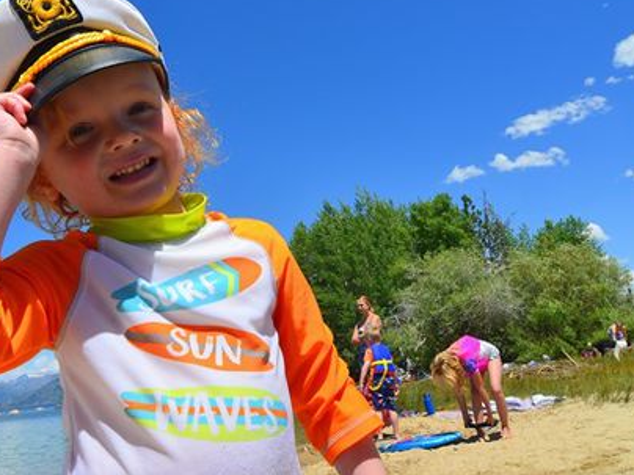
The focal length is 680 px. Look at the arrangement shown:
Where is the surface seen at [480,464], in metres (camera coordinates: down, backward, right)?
(2.55, -7.61, 1.84)

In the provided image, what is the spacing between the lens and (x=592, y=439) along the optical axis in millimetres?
7868

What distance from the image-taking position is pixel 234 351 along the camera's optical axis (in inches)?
52.3

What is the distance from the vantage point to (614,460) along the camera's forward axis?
667 centimetres

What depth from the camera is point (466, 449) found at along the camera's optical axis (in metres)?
8.56

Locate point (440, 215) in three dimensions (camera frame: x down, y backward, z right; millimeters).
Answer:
(-1328, -41416, 7476)

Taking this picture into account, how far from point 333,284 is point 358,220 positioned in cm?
443

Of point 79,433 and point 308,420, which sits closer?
point 79,433

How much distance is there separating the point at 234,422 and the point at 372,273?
37138 mm

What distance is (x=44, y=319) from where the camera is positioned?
125 cm

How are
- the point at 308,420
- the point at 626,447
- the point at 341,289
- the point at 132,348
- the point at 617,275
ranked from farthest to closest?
1. the point at 341,289
2. the point at 617,275
3. the point at 626,447
4. the point at 308,420
5. the point at 132,348

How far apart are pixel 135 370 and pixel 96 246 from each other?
0.97 feet

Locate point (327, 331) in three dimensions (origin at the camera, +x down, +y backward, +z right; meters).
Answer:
(0.21, -1.54, 0.02)

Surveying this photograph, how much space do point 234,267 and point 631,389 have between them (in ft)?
36.4

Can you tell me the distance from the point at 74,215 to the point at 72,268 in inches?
13.1

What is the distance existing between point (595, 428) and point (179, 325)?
27.7ft

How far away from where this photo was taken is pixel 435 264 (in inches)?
1404

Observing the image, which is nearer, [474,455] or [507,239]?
[474,455]

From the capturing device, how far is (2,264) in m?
1.28

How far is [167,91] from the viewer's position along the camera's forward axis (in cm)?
163

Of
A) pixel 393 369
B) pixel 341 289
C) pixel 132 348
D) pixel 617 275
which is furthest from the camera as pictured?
pixel 341 289

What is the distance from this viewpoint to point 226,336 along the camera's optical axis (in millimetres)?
1335
